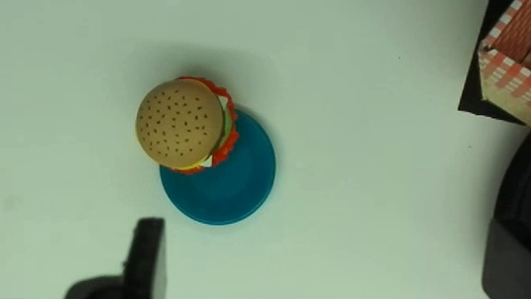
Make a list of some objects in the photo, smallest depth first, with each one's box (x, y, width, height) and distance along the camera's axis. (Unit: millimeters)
1. toy hamburger: [135, 77, 103, 96]; 434 mm
2. blue plate: [160, 110, 116, 115]; 497 mm

